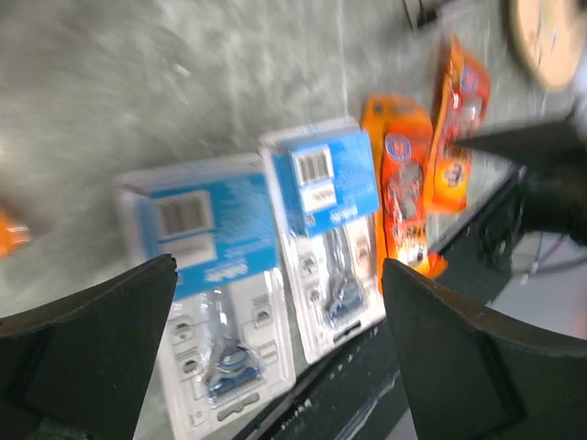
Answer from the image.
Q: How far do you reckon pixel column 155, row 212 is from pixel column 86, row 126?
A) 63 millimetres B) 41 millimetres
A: A) 63 millimetres
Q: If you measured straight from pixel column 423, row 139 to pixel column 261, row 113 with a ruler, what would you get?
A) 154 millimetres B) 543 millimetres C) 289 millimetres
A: A) 154 millimetres
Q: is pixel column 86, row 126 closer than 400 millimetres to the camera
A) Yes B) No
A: A) Yes
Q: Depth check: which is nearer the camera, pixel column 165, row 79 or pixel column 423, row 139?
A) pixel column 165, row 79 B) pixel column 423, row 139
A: A) pixel column 165, row 79
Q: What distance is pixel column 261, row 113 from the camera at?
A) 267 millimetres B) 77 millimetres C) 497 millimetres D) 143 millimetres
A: A) 267 millimetres
